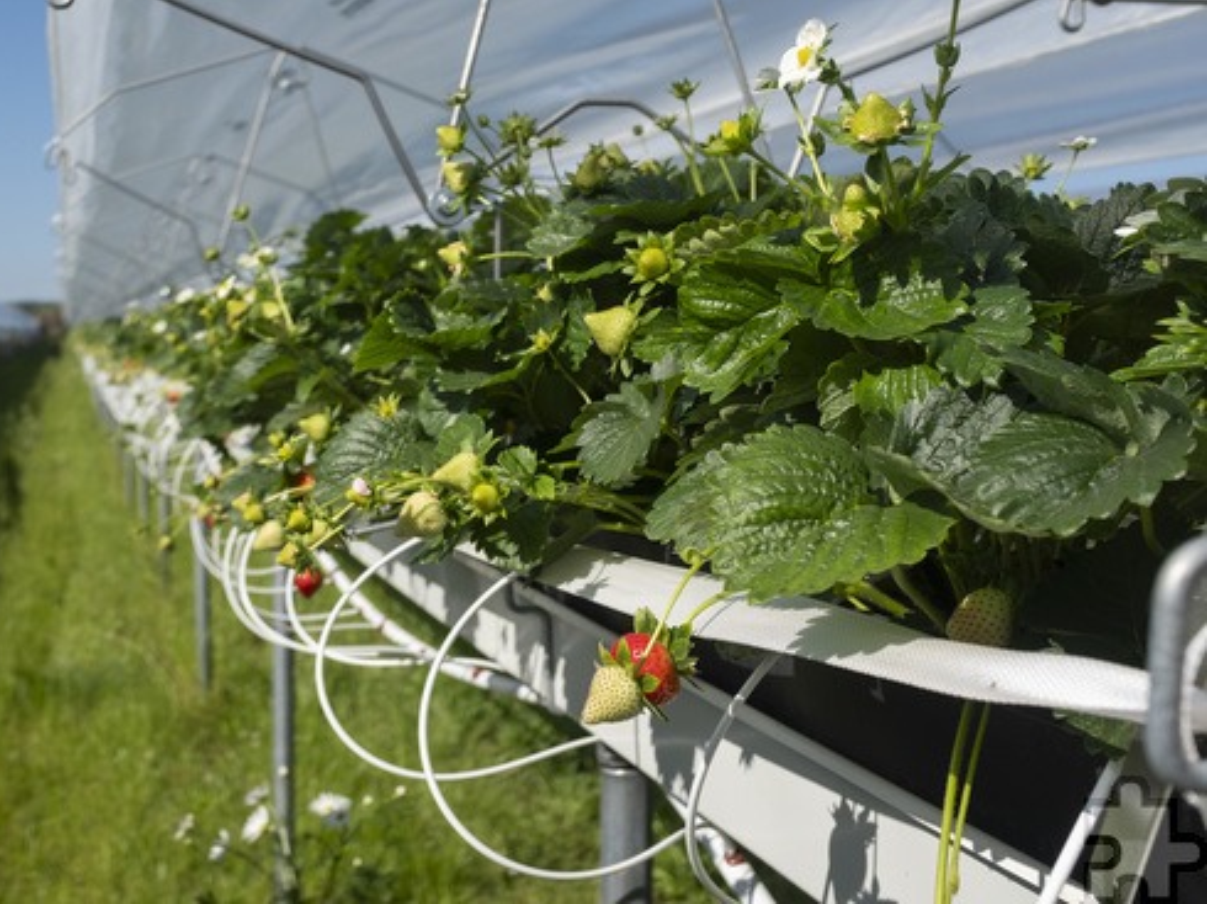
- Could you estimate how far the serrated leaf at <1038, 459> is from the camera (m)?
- 0.59m
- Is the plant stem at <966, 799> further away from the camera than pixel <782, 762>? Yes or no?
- no
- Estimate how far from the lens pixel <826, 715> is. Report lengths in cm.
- 74cm
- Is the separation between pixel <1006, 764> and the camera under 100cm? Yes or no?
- yes
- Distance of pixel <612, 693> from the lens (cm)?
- 65cm
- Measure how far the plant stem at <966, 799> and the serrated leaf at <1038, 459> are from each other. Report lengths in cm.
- 12cm
